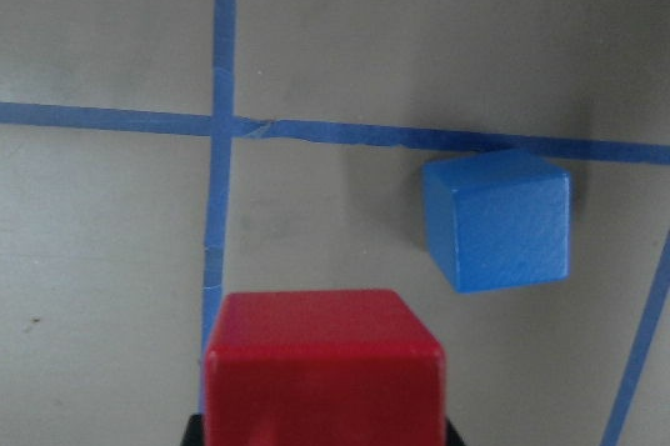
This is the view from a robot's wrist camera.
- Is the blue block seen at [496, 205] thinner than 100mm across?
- Yes
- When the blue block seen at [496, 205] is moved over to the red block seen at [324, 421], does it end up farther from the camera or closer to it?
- Closer
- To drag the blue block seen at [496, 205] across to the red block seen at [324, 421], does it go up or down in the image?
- Down
